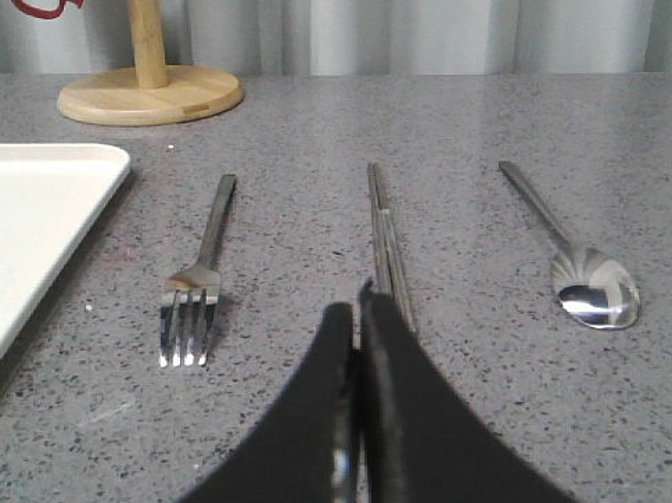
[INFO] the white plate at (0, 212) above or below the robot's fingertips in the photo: above
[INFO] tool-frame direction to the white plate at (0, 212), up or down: down
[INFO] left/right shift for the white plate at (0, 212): 19.9 cm left
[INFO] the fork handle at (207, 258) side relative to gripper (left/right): left
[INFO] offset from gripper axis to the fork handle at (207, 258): 7.4 cm left, then 9.1 cm down
